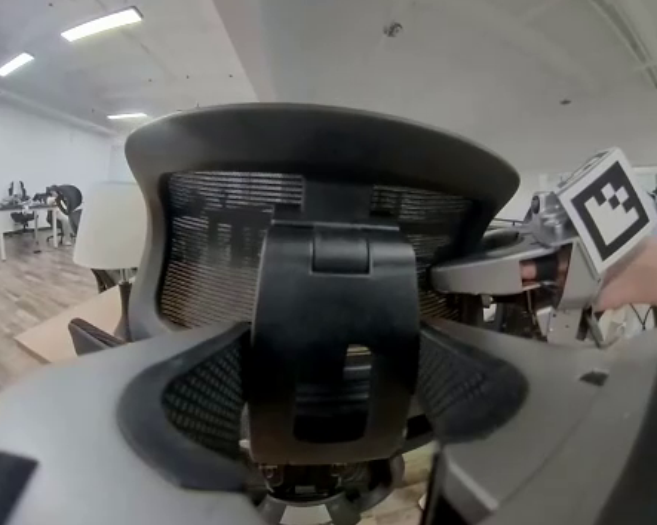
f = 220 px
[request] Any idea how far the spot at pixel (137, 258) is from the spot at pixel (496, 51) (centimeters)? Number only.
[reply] 401.5
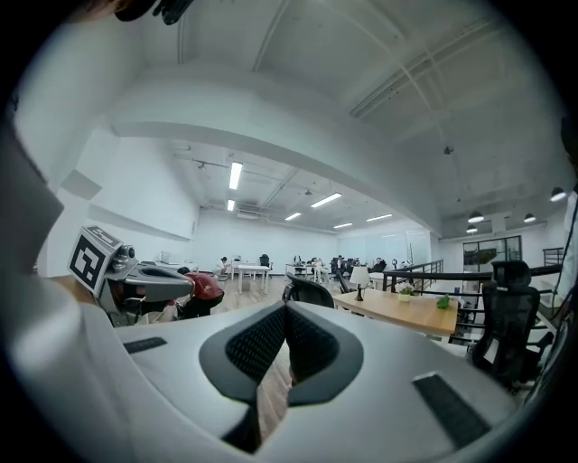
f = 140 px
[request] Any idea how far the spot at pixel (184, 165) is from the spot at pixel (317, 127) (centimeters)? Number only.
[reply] 309.7
